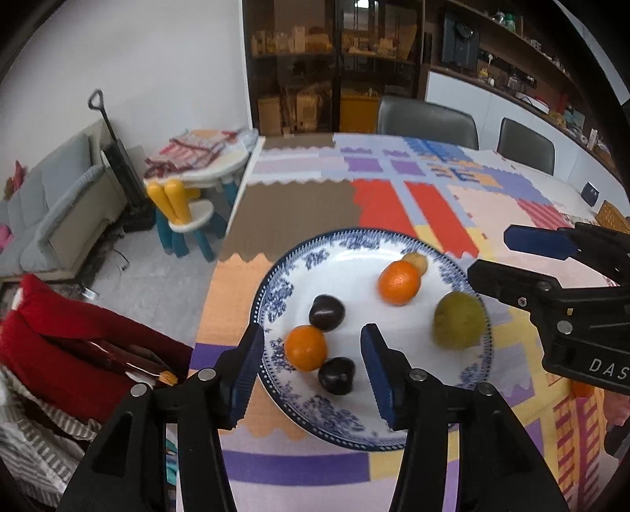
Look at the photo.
Seen from the camera, the point at (210, 304) lies at a depth of 8.4 inches.
The segment joining the point at (501, 243) and the point at (187, 90) has a length of 65.9 inches.
Weighing the point at (432, 162) against the point at (236, 371) for camera distance, the nearer is the point at (236, 371).
Along the viewing axis, the point at (227, 180) lies beyond the point at (261, 164) by 23.8 inches.
Looking through the camera, the point at (187, 90) is about 41.0 inches away.
